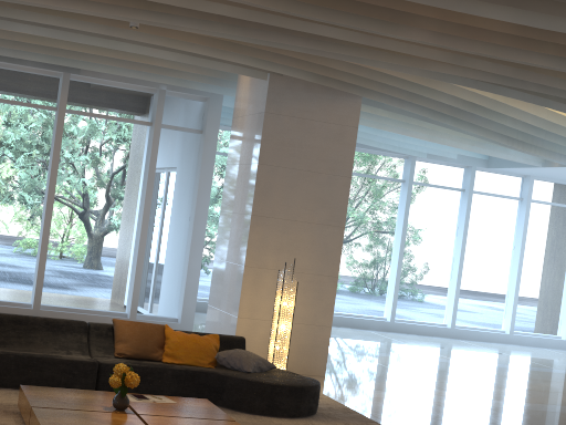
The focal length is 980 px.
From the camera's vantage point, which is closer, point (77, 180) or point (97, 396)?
point (97, 396)

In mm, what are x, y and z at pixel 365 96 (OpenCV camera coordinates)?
(1008, -1427, 12267)

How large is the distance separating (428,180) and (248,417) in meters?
11.9

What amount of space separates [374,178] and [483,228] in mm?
2693

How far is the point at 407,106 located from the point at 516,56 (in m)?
4.20

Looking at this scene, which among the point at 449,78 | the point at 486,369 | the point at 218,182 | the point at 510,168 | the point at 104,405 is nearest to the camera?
the point at 104,405

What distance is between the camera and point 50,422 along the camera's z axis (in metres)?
6.66

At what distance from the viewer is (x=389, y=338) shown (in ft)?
60.2

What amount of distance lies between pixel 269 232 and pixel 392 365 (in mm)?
3552

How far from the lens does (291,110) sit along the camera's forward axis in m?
12.0

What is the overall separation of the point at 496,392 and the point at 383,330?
657 centimetres

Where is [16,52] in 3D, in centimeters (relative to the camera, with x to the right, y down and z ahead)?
(-346, -207, 1251)

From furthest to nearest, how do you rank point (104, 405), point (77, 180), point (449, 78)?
point (77, 180)
point (449, 78)
point (104, 405)

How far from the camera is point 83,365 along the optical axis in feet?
29.0

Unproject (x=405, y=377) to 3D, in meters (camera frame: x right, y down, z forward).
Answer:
(1.62, 2.21, 13.21)

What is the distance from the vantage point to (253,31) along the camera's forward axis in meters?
9.24

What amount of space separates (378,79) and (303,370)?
3670 mm

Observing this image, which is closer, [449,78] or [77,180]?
[449,78]

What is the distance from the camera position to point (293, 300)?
35.7 feet

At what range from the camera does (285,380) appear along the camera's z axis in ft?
30.8

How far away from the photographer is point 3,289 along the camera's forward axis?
44.0 feet

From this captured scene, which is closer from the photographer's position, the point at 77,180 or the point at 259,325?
the point at 259,325

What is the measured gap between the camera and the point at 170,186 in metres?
14.2
